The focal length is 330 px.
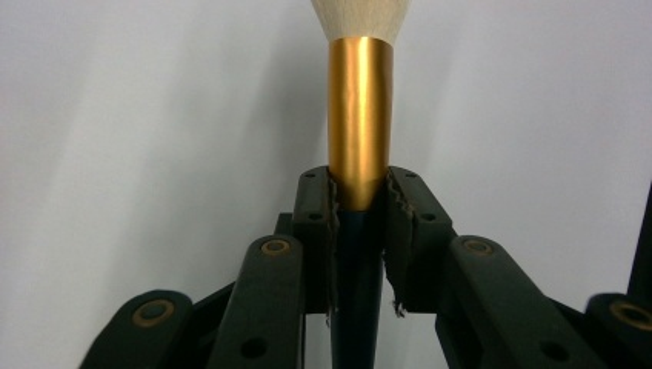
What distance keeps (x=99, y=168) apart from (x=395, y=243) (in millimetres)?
146

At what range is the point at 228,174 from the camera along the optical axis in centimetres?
15.4

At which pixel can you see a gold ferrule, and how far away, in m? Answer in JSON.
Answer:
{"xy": [359, 116], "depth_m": 0.083}

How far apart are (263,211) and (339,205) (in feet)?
0.235

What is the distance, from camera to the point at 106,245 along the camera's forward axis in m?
0.153

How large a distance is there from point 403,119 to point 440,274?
9.5 cm

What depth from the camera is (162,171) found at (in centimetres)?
15.5

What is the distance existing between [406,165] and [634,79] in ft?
0.373

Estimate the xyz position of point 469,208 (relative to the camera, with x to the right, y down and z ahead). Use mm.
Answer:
(66, 11, 153)

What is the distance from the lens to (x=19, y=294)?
0.502 feet

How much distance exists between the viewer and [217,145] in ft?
0.508

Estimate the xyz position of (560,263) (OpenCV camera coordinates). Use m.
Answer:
(0.109, 0.036, 0.153)

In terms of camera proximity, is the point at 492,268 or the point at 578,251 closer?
the point at 492,268

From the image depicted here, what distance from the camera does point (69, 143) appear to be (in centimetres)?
15.7

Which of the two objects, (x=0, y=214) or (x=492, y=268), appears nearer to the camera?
(x=492, y=268)

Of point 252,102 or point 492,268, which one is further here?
point 252,102

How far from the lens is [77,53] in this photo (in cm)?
16.0

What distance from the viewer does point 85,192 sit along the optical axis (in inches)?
6.11
